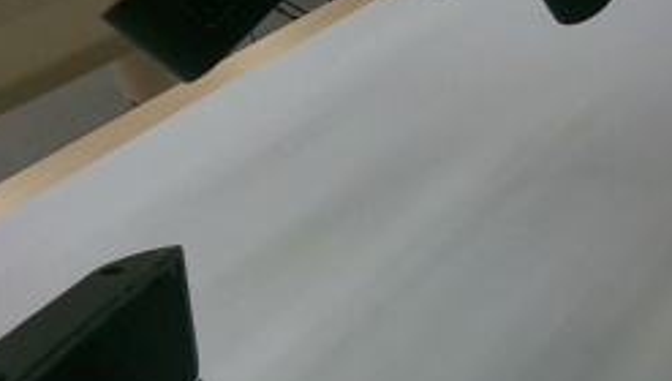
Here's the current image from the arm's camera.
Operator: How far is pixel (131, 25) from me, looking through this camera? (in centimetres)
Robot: The camera is 14.0 centimetres from pixel (131, 25).
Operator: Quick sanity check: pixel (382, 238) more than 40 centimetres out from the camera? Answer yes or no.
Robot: no
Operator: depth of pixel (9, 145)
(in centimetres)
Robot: Approximately 205.7 centimetres.
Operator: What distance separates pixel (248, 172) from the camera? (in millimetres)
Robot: I'd estimate 383 millimetres.
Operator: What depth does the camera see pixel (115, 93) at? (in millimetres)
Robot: 2190 millimetres or so.
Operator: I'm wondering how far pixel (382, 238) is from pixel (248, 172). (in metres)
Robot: I'd say 0.117 metres.
